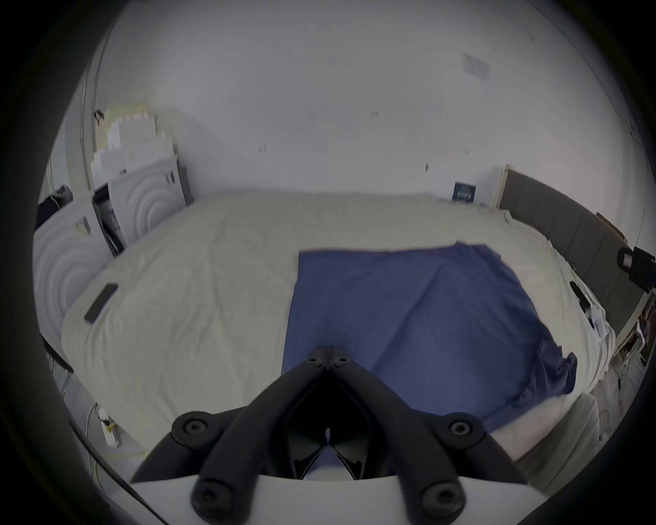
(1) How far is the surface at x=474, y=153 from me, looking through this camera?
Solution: 88.2 centimetres
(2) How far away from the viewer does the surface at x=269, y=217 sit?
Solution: 70.6 centimetres
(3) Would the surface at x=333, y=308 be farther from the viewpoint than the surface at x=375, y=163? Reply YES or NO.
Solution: NO
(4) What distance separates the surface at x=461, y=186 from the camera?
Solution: 102.2 centimetres
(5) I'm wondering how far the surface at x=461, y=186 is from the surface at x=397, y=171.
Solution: 46.6 centimetres
